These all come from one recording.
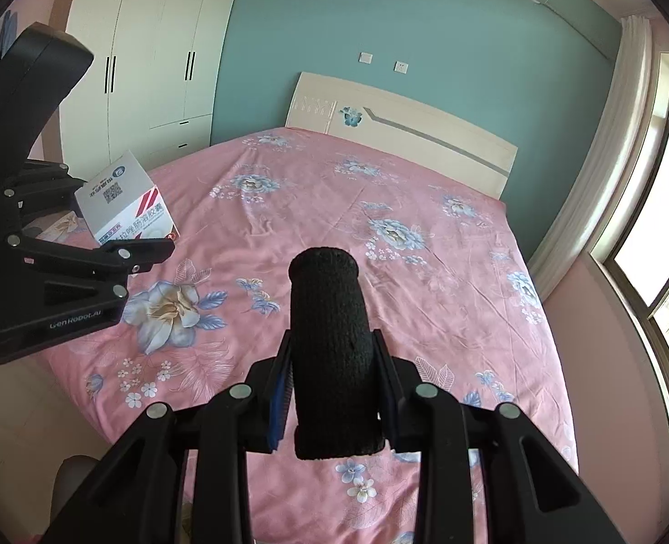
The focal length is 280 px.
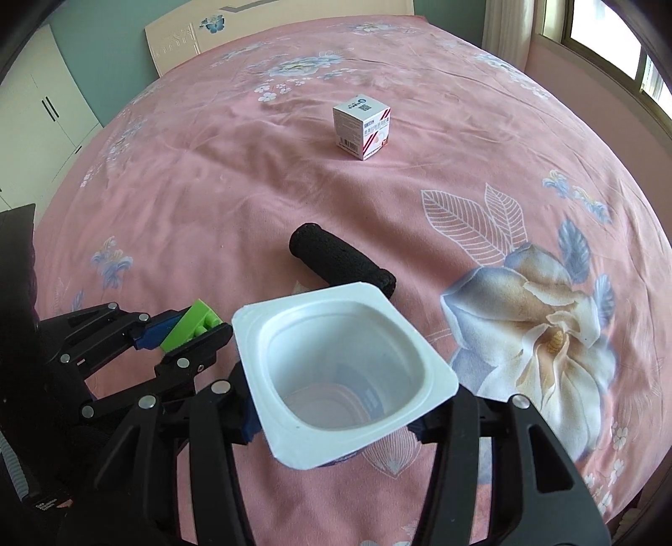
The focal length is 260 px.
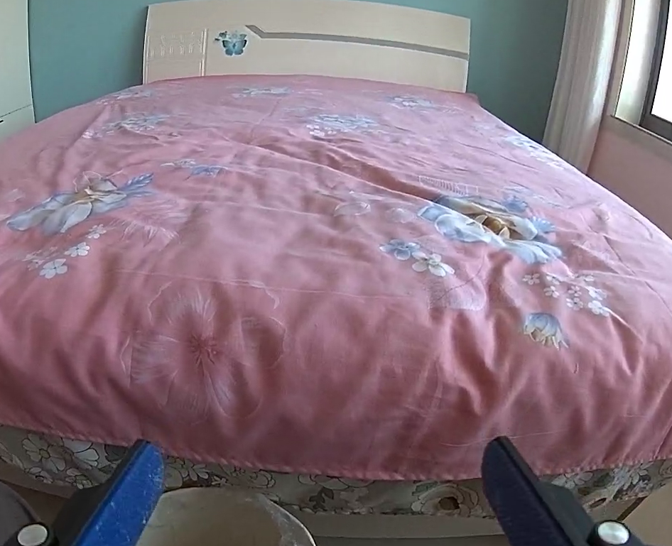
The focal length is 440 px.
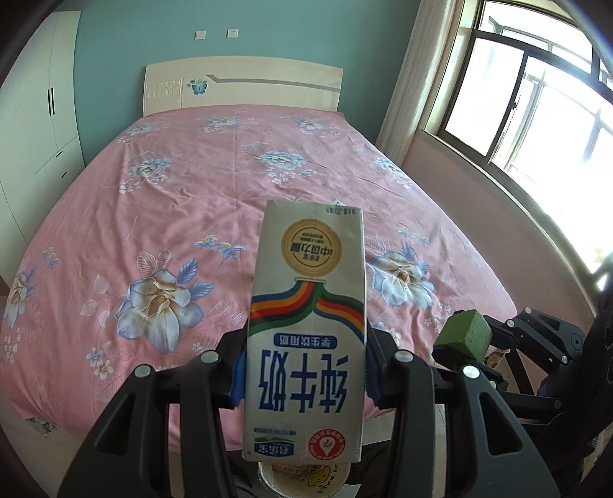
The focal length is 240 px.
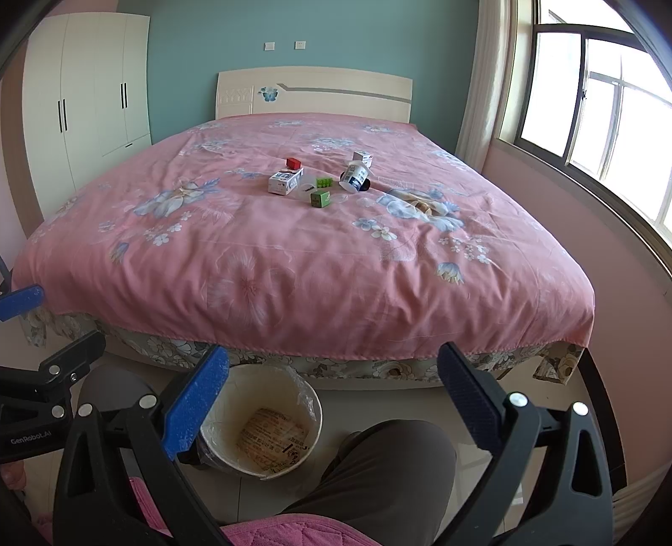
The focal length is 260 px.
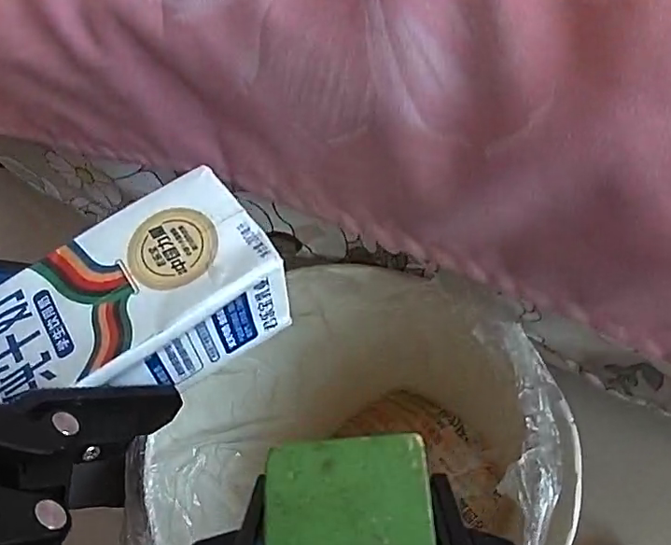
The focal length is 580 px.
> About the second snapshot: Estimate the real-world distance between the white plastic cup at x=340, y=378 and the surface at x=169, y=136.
About 0.56 m
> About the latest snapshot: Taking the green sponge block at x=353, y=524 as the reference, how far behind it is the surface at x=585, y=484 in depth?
About 0.43 m
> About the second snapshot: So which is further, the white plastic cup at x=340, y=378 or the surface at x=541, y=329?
The surface at x=541, y=329
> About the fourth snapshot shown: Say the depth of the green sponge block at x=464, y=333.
About 0.12 m
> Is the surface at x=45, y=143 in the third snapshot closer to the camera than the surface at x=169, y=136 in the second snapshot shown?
Nope
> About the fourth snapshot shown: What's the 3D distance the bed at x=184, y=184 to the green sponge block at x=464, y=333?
About 0.89 m
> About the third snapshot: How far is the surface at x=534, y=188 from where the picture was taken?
About 0.80 m
